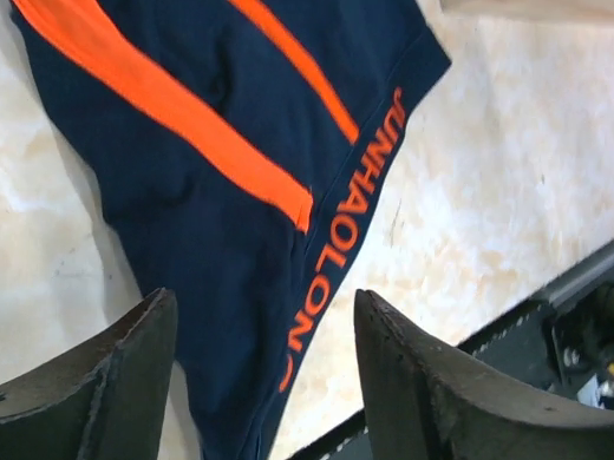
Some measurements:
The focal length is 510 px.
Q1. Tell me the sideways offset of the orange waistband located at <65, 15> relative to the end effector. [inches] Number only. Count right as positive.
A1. -2.8

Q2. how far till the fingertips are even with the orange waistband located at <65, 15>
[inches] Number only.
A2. 3.8

